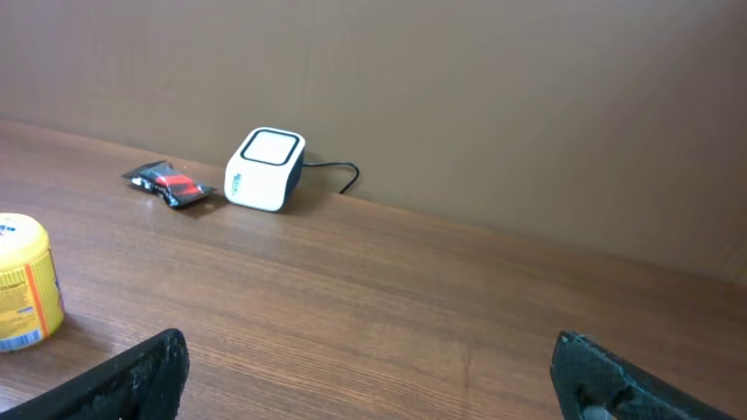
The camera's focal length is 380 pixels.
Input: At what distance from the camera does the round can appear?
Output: 10.9 inches
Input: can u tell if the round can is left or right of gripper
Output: left
